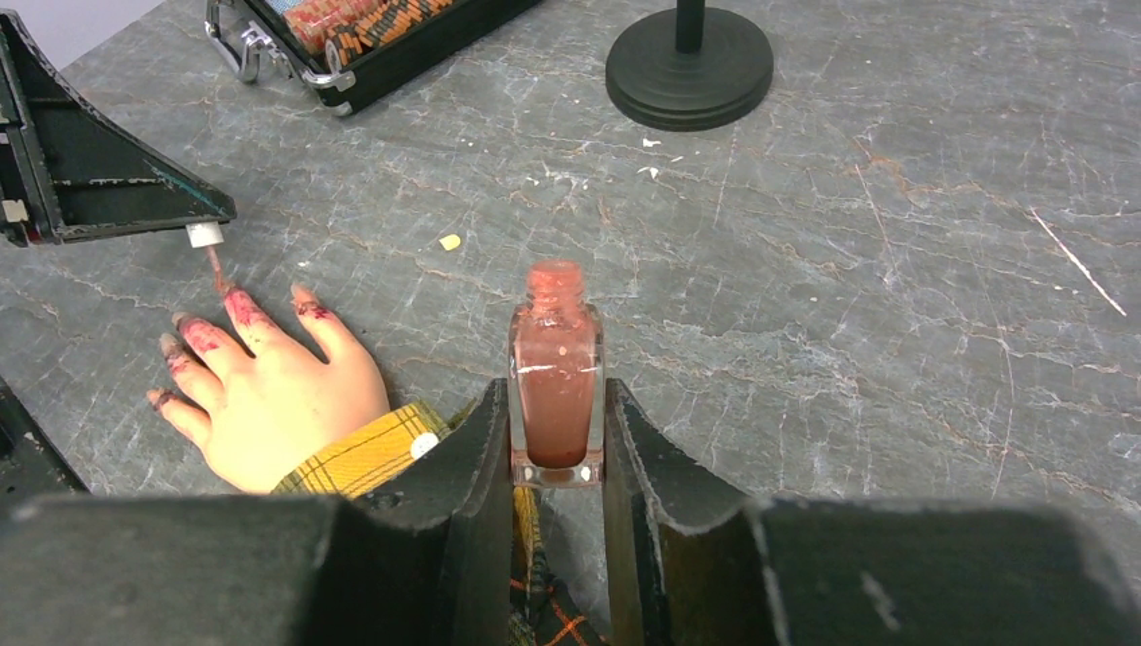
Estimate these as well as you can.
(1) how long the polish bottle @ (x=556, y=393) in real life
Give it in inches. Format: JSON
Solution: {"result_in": 1.9}
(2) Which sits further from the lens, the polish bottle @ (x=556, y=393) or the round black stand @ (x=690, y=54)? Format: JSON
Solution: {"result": "round black stand"}
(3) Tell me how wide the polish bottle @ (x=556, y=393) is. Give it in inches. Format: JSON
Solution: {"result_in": 0.8}
